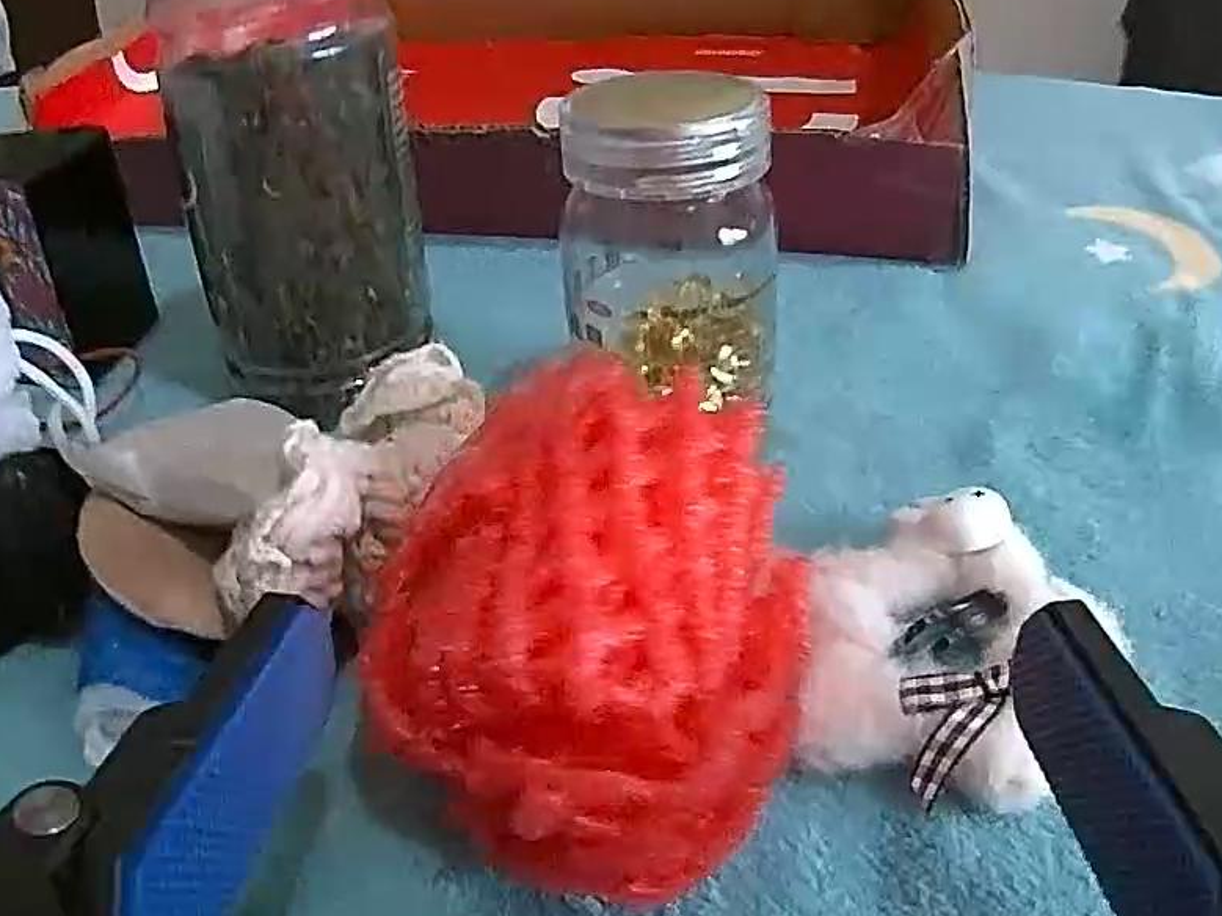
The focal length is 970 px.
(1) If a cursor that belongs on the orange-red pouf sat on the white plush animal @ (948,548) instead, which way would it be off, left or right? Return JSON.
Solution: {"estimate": "right"}
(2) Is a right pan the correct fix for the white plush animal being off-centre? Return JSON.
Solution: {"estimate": "yes"}
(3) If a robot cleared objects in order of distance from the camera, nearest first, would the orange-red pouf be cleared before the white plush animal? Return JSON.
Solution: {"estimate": "yes"}
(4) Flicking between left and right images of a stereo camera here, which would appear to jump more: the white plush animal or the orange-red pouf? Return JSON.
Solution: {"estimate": "the orange-red pouf"}
